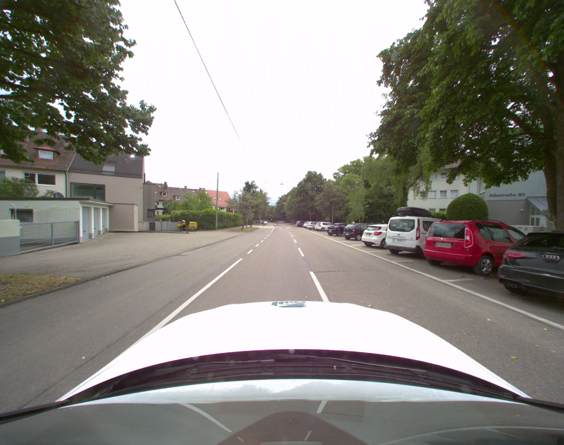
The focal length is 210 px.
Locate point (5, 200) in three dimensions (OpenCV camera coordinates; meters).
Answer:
(-13.74, -1.03, 10.32)

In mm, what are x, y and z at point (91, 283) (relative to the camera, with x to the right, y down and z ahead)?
(-4948, 1549, 5361)

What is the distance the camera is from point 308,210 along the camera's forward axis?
62402 mm

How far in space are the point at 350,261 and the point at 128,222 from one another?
21068 mm

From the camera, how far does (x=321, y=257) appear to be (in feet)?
29.5

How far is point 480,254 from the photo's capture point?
238 inches

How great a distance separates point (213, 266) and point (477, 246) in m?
8.22

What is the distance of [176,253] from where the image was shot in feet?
33.9

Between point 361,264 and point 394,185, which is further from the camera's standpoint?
point 394,185

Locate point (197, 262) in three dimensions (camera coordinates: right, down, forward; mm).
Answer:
(-3413, 1569, 8109)

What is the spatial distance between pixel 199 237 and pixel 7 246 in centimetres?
1156

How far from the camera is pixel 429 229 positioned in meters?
7.35

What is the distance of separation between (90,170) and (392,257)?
3488cm

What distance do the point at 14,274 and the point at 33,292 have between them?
1270 mm

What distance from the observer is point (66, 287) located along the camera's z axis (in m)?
4.97

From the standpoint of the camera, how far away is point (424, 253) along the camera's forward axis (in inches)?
287

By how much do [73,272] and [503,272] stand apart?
10.8 metres

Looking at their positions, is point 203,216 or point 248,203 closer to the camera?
point 203,216

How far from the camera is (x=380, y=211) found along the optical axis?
142 feet

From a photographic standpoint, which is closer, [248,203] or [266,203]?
[248,203]

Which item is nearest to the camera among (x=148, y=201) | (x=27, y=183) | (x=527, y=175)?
(x=527, y=175)

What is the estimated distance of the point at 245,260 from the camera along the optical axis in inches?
337

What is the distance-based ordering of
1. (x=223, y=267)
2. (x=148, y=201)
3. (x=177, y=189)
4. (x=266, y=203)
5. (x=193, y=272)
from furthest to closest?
(x=266, y=203) → (x=177, y=189) → (x=148, y=201) → (x=223, y=267) → (x=193, y=272)
